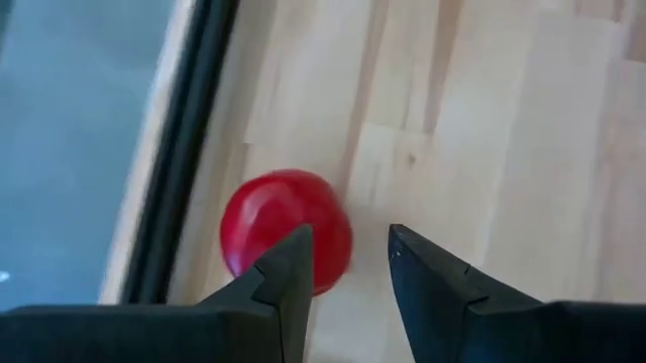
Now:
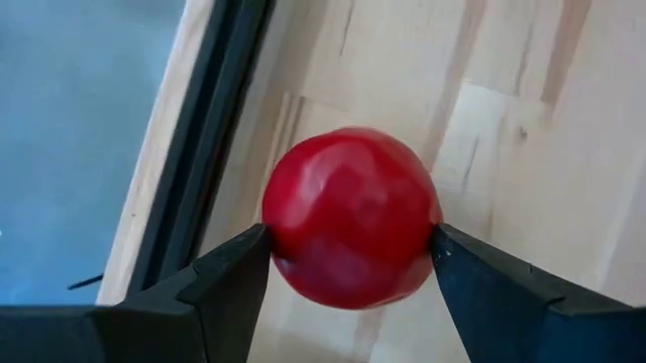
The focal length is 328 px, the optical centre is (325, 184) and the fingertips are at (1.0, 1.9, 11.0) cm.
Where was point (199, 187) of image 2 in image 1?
[169, 218]
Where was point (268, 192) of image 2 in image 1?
[223, 221]
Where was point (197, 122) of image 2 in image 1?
[165, 170]
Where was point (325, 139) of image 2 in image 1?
[259, 180]
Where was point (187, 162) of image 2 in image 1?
[159, 201]
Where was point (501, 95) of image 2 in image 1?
[392, 130]
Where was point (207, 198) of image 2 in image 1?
[176, 226]
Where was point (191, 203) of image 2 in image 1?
[164, 231]
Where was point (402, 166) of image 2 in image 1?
[314, 196]
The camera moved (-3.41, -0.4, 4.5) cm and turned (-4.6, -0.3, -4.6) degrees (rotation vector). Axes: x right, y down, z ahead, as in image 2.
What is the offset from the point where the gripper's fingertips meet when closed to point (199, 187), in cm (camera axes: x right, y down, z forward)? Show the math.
Same point in image 1: (169, 218)
Lens distortion: small
Corrected for the turn = (169, 218) rotated by (4.6, 0.3, 4.6) degrees = (170, 179)
Parallax in x = 170 - 199 = -29 px
Pixels from centre = 170 - 325 = -155 px
Depth = (focal length * move right - pixels from centre * move ahead) / parallax = (328 * (-3.41) - (-155) * 4.5) / (-29) = (-1118.48 - (-697.5)) / (-29) = -420.98 / (-29) = 14.5 cm
Right of the camera = (x - centre x) * depth / focal length = (199 - 325) * 14.5 / 328 = -5.6 cm
Down from the camera = (y - centre y) * depth / focal length = (187 - 184) * 14.5 / 328 = 0.1 cm
Offset = (right, down, depth) - fingertips = (-5.6, 0.1, 14.5) - (1.0, 1.9, 11.0) = (-6.6, -1.8, 3.5) cm
If I closed now, would that point be between the fingertips? no
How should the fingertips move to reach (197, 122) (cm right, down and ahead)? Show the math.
Same point in image 1: (165, 170)
Lens distortion: small
Corrected for the turn = (165, 170) rotated by (4.6, 0.3, 4.6) degrees = (169, 131)
Parallax in x = 169 - 197 = -28 px
Pixels from centre = 169 - 325 = -156 px
Depth = (focal length * move right - pixels from centre * move ahead) / parallax = (328 * (-3.41) - (-156) * 4.5) / (-28) = (-1118.48 - (-702)) / (-28) = -416.48 / (-28) = 14.9 cm
Right of the camera = (x - centre x) * depth / focal length = (197 - 325) * 14.9 / 328 = -5.8 cm
Down from the camera = (y - centre y) * depth / focal length = (122 - 184) * 14.9 / 328 = -2.8 cm
Offset = (right, down, depth) - fingertips = (-5.8, -2.8, 14.9) - (1.0, 1.9, 11.0) = (-6.8, -4.7, 3.9) cm
If I closed now, would that point be between the fingertips? no
